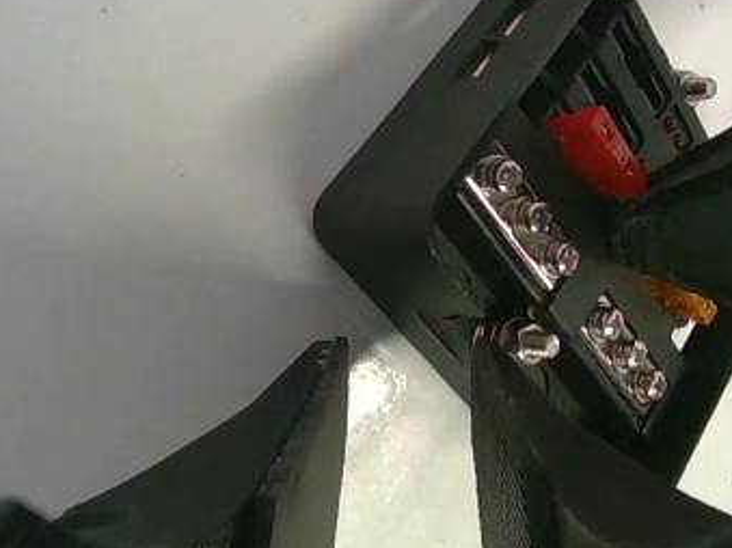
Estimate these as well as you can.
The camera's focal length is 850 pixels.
Input: Report the depth value at point (132, 91).
Output: 129 millimeters
Input: Report the depth value at point (651, 320).
Output: 168 millimeters
Input: is the camera less than 310 millimeters away from point (275, 236)
Write 1 for yes and 0 for no.
Output: 1
Input: Measured from the camera, is point (180, 398) farther than point (540, 473)? Write 1 for yes and 0 for no.
Output: 1
Input: Tell me the distance between the camera and point (286, 173).
Output: 145 millimeters
